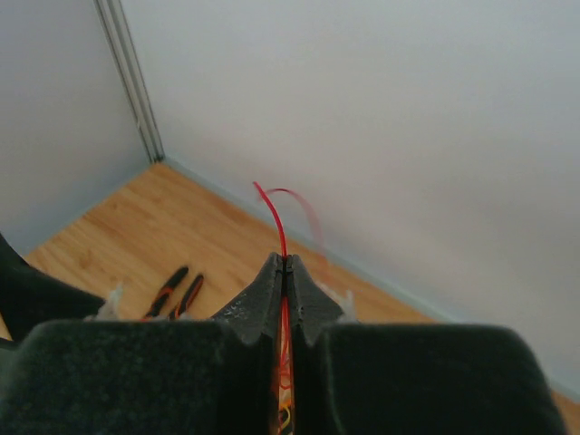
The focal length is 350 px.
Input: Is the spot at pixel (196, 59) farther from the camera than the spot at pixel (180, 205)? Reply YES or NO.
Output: NO
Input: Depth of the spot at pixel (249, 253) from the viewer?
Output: 68.3 cm
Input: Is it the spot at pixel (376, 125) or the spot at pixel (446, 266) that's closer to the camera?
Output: the spot at pixel (376, 125)
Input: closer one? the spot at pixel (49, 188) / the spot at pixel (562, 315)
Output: the spot at pixel (562, 315)
